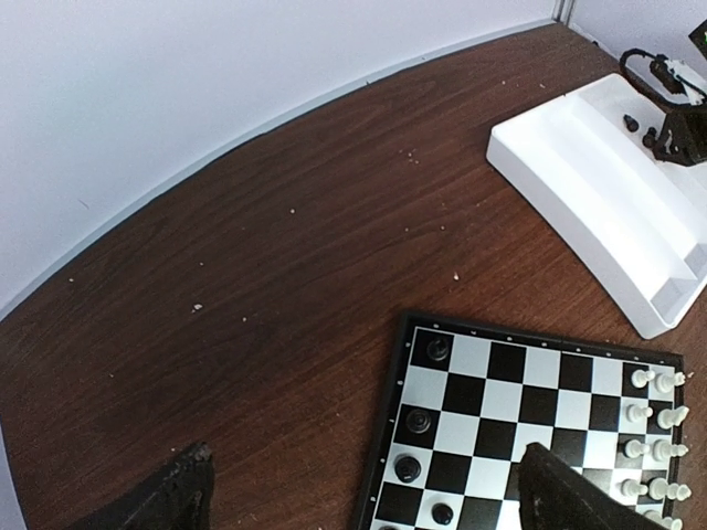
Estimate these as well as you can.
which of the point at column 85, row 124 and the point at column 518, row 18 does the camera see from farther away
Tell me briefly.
Looks like the point at column 518, row 18.
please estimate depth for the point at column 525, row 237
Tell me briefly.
The depth is 13.6 in.
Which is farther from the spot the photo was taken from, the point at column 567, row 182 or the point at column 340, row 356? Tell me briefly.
The point at column 567, row 182 lies farther out.
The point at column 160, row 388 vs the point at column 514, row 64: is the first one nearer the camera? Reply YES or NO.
YES
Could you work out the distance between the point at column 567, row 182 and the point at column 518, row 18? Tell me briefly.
The distance is about 15.4 in.
